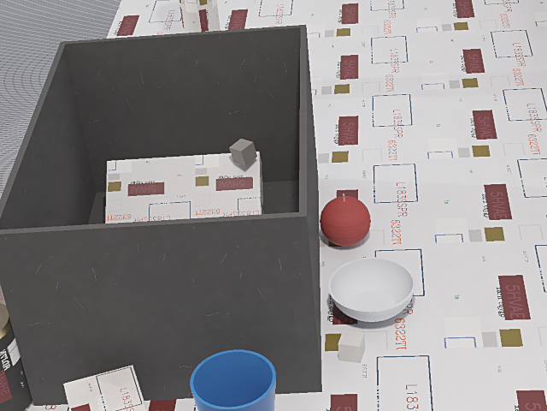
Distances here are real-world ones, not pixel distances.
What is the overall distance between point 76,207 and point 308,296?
413mm

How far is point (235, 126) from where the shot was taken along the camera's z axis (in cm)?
147.0

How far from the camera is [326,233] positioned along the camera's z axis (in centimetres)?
137.4

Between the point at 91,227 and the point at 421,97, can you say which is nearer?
the point at 91,227

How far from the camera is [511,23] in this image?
1.837 meters

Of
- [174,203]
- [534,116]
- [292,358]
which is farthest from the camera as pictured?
[534,116]

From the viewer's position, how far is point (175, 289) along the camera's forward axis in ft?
3.670

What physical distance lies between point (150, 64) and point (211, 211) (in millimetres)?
196

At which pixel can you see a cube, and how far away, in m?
(243, 151), 1.385 m

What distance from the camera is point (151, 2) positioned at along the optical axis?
2025 millimetres

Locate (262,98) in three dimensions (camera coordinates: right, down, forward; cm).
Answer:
(-1.3, -13.2, 144.7)

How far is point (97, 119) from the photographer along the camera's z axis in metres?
1.469

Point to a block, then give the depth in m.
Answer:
(351,346), 1.211 m

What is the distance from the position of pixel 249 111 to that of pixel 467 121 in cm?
33.1

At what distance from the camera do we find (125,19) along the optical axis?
197.6 centimetres

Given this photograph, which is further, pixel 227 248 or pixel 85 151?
pixel 85 151

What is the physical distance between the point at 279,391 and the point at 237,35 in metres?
0.448

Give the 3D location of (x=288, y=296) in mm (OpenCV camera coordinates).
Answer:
(14, 88, 1120)

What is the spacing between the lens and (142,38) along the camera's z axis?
1.404 meters
